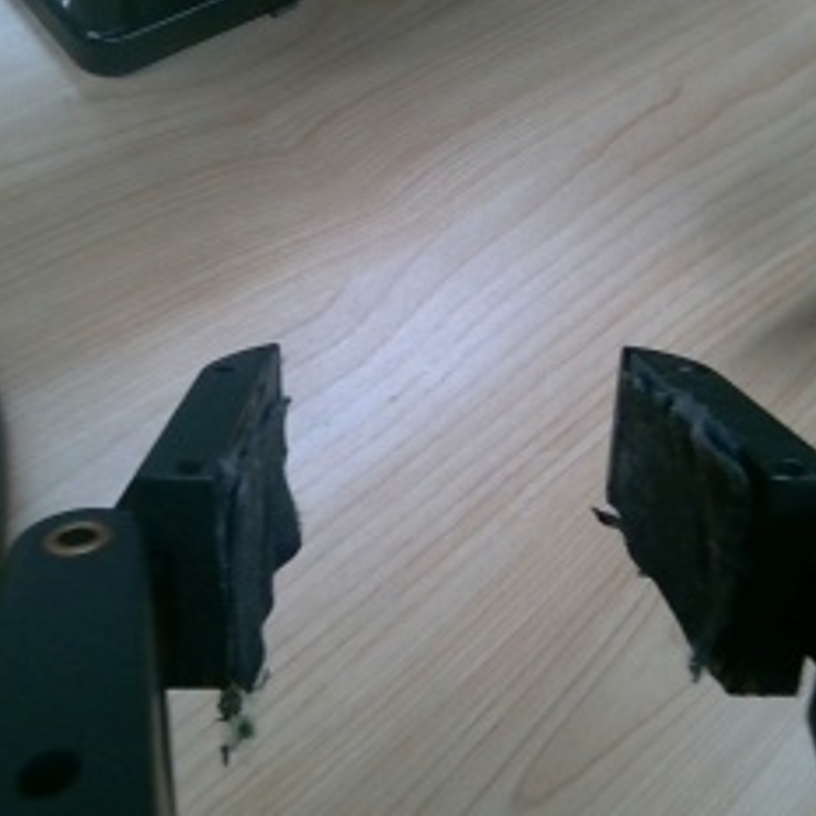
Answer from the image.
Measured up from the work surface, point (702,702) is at 0 cm.
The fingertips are 9 cm off the work surface.
